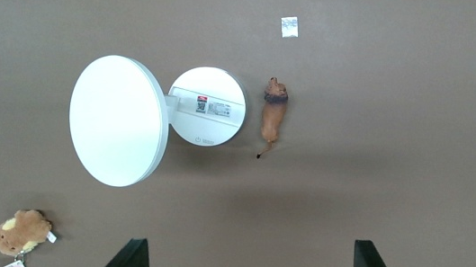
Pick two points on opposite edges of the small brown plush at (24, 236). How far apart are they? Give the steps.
Real size ≈ 5.8 cm
Opposite edges: (11, 218), (33, 248)
Apparent size = sqrt((33 - 11)^2 + (248 - 218)^2) = 37 px
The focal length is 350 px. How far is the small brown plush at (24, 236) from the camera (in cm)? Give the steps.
Depth = focal length * real size / apparent size = 350 * 5.8 / 37 = 54.9 cm
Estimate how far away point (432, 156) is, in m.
0.54
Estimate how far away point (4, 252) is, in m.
0.55
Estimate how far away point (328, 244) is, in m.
0.56
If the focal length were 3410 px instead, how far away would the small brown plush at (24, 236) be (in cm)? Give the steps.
Depth = focal length * real size / apparent size = 3410 * 5.8 / 37 = 534.5 cm
